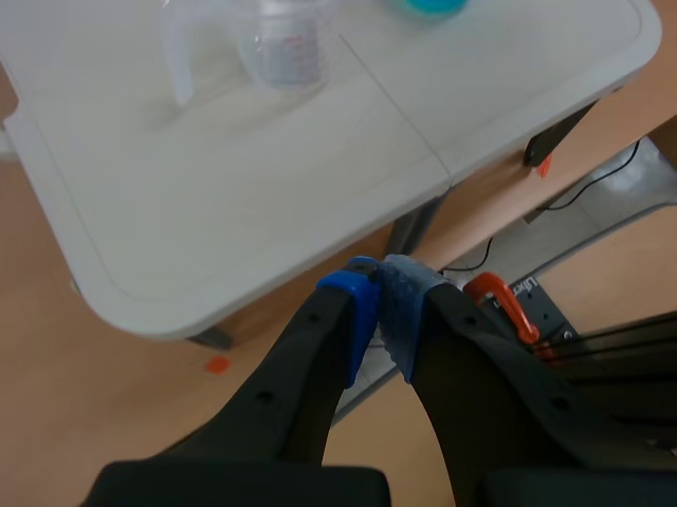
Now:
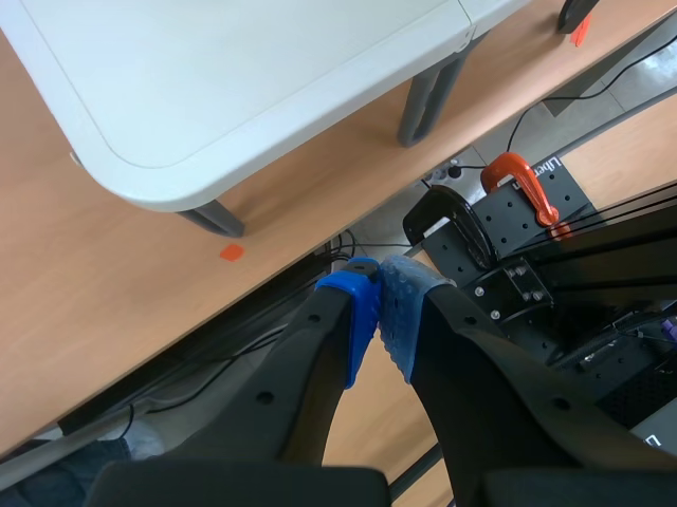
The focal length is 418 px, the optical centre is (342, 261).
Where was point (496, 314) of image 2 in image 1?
hidden
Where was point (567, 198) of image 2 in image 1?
[545, 316]
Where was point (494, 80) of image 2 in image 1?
[471, 205]
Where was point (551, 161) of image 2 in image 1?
[528, 280]
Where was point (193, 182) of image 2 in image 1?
[188, 314]
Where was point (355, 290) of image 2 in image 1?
on the gripper
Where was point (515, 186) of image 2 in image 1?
[496, 304]
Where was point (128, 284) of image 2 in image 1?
[107, 397]
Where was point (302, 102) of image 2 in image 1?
[296, 242]
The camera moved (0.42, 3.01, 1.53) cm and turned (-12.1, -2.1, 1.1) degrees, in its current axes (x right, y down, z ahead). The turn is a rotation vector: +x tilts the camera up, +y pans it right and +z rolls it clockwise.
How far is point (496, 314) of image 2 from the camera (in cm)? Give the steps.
Match in image 1: hidden, so can't triangulate
Depth ≈ 44.4 cm
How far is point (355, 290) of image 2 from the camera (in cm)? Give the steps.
Match in image 1: it moves with the camera, so can't triangulate
Depth ≈ 10.7 cm
